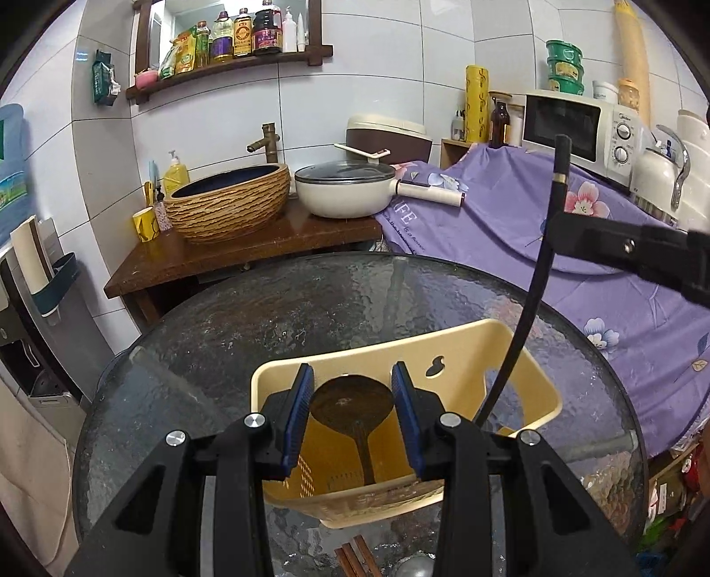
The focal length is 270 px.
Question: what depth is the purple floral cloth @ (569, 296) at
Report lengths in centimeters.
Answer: 51.7 cm.

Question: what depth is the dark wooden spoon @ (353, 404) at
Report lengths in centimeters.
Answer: 13.0 cm.

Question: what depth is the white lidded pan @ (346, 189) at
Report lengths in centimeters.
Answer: 62.9 cm.

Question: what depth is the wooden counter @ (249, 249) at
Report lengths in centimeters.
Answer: 61.4 cm.

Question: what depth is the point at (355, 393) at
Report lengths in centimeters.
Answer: 13.2 cm.

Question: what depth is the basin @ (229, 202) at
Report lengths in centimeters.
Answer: 57.0 cm.

